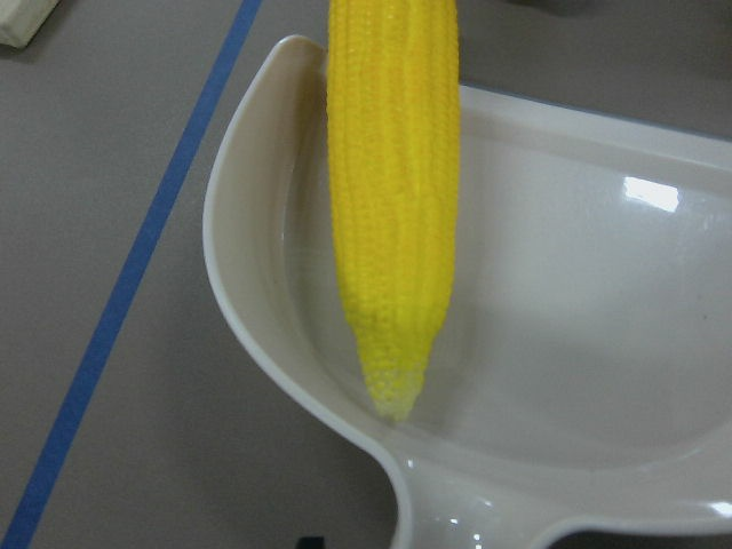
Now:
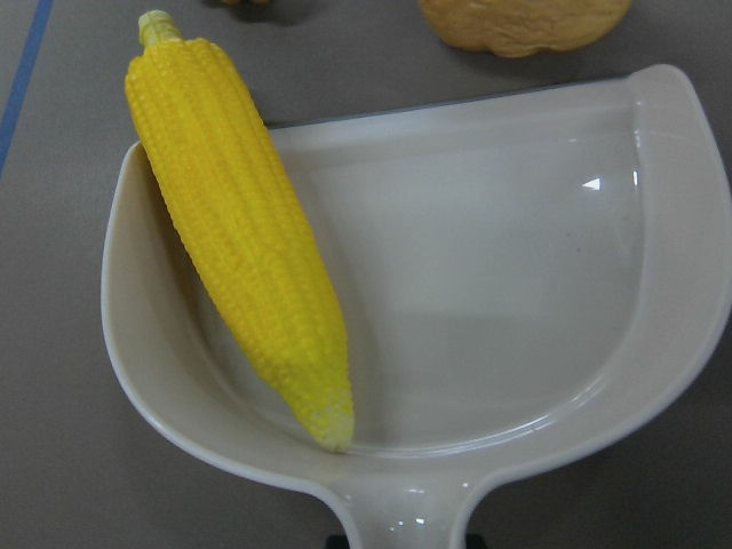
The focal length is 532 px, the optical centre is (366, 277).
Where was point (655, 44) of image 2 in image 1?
out of view
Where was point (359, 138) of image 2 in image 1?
[649, 151]
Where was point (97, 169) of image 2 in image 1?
hidden
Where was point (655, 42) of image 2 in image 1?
out of view
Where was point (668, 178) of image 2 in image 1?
out of view
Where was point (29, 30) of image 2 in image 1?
out of view
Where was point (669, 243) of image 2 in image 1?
out of view
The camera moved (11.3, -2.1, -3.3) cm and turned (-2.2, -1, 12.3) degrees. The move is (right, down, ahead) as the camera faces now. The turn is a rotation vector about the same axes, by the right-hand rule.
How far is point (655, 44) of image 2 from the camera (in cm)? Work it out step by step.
Match in image 1: out of view, so can't triangulate
Estimated depth ~ 24.8 cm
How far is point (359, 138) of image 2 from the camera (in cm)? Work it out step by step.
Match in image 1: (649, 151)
Lens distortion: small
Corrected for the turn = (649, 151) rotated by (2.2, 1, -12.3) degrees = (628, 68)
Parallax in x = 628 - 359 = 269 px
Pixels from centre = 628 - 366 = 262 px
Depth = (focal length * move right - pixels from centre * move ahead) / parallax = (532 * 11.3 - 262 * (-3.3)) / 269 = (6011.6 - (-864.6)) / 269 = 6876.2 / 269 = 25.6 cm
